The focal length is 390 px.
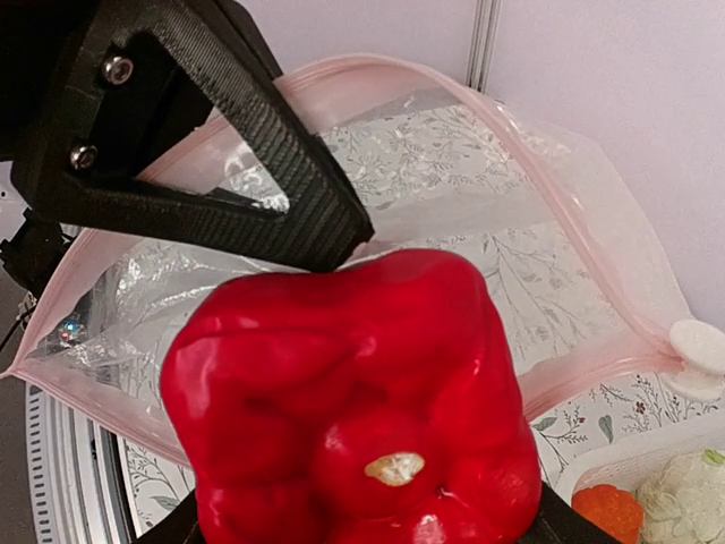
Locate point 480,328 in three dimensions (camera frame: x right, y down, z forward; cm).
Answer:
(2.0, 1.0, 6.3)

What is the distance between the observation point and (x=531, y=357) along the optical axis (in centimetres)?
38.4

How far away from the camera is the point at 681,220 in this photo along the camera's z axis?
38.6cm

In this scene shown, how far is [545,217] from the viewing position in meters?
0.497

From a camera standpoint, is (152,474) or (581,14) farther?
(581,14)

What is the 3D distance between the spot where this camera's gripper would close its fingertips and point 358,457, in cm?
4.1

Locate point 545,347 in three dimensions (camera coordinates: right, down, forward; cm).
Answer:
(20.0, 8.5, 38.9)

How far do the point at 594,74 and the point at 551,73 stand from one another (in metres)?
0.092

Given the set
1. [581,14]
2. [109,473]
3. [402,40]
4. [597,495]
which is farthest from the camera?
[402,40]

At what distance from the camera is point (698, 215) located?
357 millimetres

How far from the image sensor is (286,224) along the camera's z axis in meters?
0.074

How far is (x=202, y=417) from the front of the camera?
5.5 cm

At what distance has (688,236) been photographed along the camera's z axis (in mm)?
381

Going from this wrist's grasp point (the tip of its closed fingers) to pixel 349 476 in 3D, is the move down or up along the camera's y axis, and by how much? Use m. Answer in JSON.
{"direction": "up", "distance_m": 0.017}

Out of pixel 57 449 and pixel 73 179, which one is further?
pixel 57 449

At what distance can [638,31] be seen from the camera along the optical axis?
0.337 metres

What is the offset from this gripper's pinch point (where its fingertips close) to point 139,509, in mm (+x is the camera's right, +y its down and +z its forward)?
(-228, 189, 199)

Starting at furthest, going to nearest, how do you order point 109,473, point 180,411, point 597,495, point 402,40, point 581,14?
point 402,40
point 581,14
point 109,473
point 597,495
point 180,411

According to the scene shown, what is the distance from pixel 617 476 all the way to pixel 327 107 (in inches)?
14.17

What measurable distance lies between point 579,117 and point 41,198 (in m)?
0.635

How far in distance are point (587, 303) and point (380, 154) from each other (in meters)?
0.364

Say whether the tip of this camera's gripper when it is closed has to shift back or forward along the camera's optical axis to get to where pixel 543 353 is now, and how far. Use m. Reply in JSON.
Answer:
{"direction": "forward", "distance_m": 0.292}

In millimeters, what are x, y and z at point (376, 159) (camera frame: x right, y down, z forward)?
(19, -167, 567)

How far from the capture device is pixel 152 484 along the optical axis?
0.309 metres

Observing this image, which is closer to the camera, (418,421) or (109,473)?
(418,421)

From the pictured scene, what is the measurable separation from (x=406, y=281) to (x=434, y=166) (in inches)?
20.74

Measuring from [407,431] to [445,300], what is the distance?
23 mm
